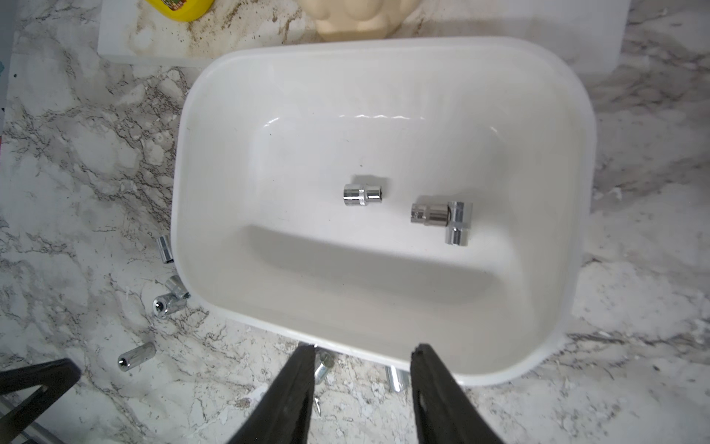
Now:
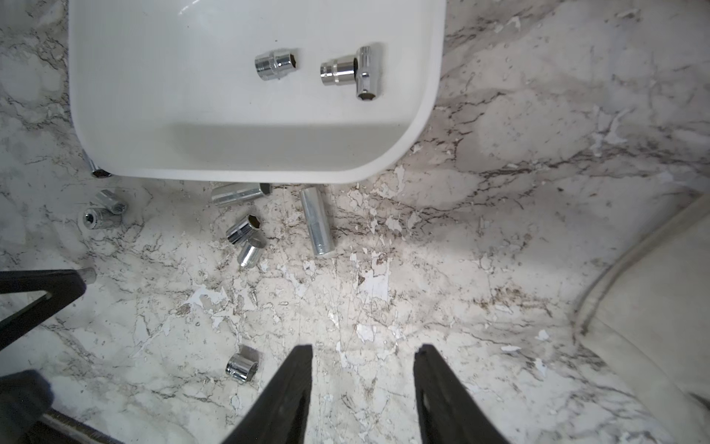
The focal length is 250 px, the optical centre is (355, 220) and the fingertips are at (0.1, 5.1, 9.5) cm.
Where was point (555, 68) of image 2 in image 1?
[657, 246]
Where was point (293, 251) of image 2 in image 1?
[362, 370]
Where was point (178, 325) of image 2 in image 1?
[236, 417]
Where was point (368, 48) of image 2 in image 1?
[465, 205]
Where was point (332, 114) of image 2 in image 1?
[414, 247]
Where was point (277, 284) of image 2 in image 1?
[343, 399]
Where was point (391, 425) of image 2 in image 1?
out of view
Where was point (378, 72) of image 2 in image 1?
[470, 226]
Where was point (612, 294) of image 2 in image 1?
out of view
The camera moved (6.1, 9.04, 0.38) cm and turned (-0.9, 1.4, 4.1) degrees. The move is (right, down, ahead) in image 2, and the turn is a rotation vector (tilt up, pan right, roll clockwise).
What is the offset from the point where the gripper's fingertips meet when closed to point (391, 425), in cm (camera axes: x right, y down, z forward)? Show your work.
Match in image 1: out of view, so can't triangulate
Depth by eye ≈ 19.3 cm
Right of the camera ≈ 2.7 cm
Down from the camera ≈ 14.8 cm
From the fingertips = (right, down, depth) − fingertips = (2.7, 14.8, 19.3) − (0.1, 5.1, 9.5) = (2.6, 9.7, 9.8) cm
Between the fingers? no
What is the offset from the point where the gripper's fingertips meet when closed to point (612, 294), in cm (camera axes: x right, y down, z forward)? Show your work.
Match in image 1: out of view, so can't triangulate
Depth by eye ≈ 15.1 cm
Right of the camera ≈ 15.6 cm
Down from the camera ≈ 4.2 cm
From the fingertips = (right, down, depth) − fingertips = (15.6, 4.2, 15.1) − (0.1, 5.1, 9.5) = (15.5, -0.9, 5.6) cm
Between the fingers? no
